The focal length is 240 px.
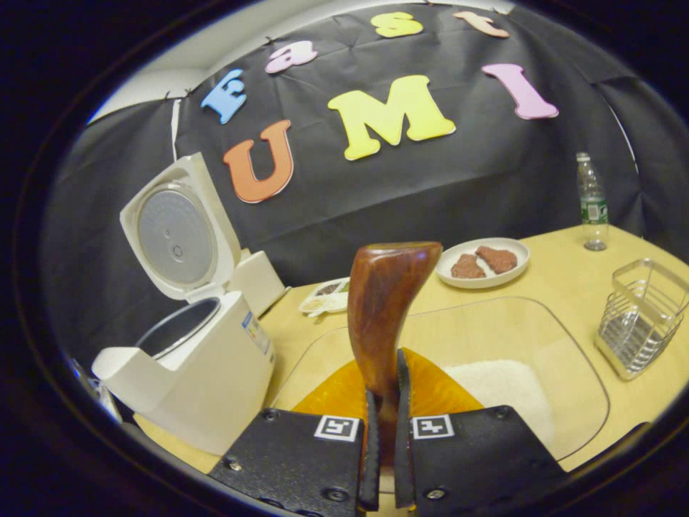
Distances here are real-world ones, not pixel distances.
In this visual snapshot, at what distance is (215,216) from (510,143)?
792 mm

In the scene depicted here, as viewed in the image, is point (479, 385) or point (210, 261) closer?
point (479, 385)

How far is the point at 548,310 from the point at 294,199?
0.774 m

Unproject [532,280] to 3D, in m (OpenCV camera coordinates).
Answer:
(0.331, 0.044, 0.309)

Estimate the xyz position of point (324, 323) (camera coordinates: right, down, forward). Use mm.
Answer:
(-44, 152, 463)

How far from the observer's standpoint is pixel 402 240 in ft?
2.329

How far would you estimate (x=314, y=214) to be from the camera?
2.493ft

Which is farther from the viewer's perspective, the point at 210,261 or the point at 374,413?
the point at 210,261

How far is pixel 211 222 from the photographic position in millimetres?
294

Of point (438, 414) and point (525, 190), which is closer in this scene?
point (438, 414)

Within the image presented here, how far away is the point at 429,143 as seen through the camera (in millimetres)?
592

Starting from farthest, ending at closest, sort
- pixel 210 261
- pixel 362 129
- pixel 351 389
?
pixel 362 129 → pixel 210 261 → pixel 351 389

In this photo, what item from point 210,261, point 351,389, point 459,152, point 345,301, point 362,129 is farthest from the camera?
point 362,129

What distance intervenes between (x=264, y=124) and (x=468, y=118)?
2.359 ft

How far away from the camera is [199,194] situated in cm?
27.3

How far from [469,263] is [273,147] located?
0.766 m

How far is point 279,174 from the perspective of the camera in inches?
29.50

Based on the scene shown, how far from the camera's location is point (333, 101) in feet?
2.048

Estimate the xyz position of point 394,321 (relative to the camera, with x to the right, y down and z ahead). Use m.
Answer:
(0.018, 0.027, 0.083)

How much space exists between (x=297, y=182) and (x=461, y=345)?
718 millimetres

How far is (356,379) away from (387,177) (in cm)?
67.6

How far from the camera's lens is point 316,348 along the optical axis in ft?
1.252

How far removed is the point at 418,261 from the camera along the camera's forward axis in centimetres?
7.6
